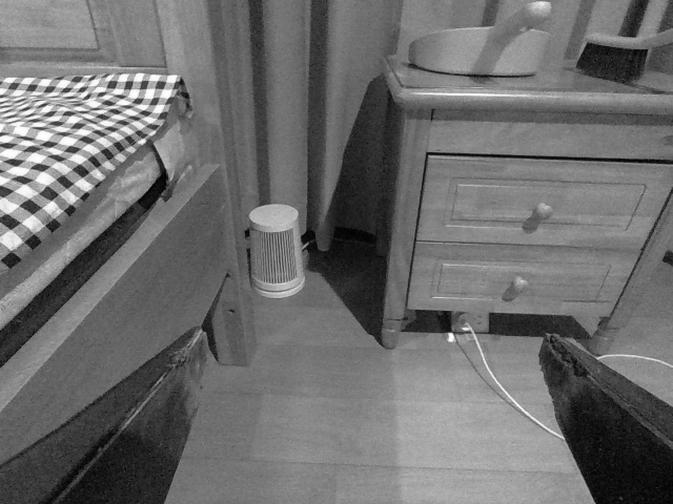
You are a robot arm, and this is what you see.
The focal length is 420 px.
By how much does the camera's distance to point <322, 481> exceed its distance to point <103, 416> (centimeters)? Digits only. 54.4
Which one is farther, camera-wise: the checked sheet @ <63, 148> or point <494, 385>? point <494, 385>
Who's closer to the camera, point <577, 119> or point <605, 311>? point <577, 119>
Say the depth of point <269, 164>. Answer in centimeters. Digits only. 96.5
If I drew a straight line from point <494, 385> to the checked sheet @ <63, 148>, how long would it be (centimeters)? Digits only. 73.6
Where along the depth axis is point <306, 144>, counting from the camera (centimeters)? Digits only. 96.3
